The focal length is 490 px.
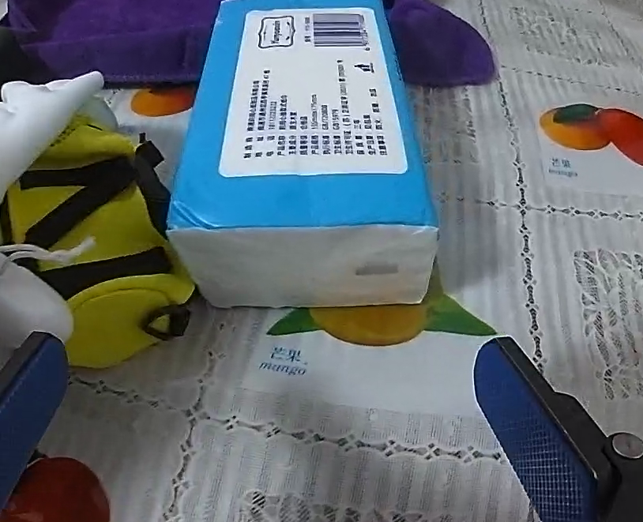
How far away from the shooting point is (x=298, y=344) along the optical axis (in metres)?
0.186

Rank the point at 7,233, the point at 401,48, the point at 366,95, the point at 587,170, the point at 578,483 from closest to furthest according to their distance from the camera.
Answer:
the point at 578,483 < the point at 7,233 < the point at 366,95 < the point at 587,170 < the point at 401,48

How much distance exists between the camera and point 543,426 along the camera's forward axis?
0.082m

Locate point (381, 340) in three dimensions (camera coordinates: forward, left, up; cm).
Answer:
(18.7, -2.3, -3.1)

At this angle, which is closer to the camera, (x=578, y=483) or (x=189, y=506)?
(x=578, y=483)

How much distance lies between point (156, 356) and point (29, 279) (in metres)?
0.062

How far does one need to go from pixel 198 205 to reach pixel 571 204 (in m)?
0.180

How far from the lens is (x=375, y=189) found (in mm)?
156

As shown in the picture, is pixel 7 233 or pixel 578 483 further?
pixel 7 233

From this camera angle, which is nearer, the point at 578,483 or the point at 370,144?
the point at 578,483

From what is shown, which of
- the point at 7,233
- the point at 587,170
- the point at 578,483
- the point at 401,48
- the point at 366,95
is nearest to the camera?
the point at 578,483

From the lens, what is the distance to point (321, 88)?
183 mm

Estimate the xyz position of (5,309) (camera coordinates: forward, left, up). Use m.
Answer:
(0.131, 0.099, -0.018)

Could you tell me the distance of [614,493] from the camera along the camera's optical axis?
6.3cm

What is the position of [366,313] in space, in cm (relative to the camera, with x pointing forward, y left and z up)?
(19.4, -1.8, -2.1)

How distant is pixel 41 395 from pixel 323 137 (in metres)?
0.124

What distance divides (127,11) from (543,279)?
0.366m

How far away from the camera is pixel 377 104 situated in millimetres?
177

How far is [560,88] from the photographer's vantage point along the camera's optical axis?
275 mm

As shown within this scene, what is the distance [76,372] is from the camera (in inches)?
6.98

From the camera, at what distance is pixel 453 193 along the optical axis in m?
0.228

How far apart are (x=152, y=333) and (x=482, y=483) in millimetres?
131

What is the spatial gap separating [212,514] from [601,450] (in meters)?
0.129
